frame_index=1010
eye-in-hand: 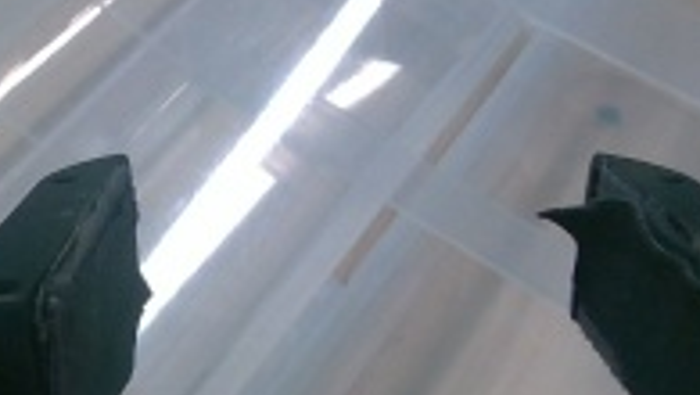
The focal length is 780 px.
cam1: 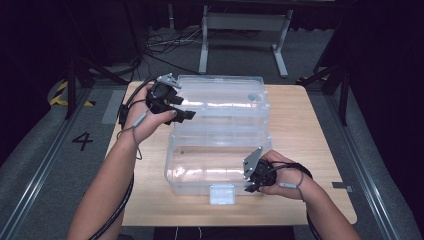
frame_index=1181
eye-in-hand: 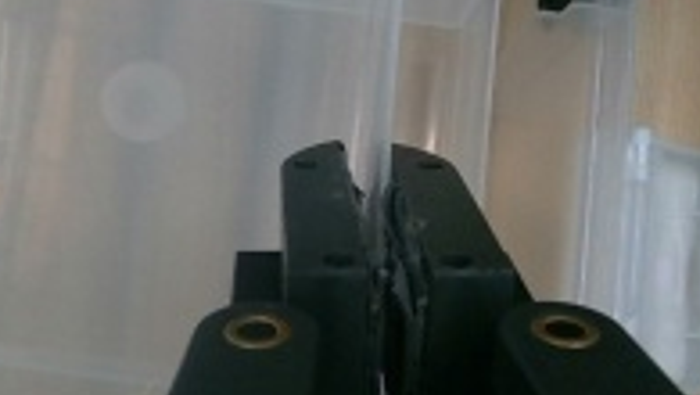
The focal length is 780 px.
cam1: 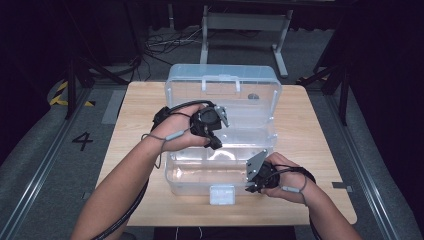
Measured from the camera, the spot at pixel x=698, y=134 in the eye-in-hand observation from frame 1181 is 12.0 inches away.
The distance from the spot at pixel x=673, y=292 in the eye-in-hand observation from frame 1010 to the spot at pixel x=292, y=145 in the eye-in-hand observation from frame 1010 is 11.1 inches.
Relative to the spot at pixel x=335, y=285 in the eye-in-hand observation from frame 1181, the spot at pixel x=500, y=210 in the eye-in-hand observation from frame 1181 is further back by 8.2 inches.
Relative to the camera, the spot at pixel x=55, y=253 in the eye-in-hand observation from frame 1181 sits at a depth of 9.9 inches.
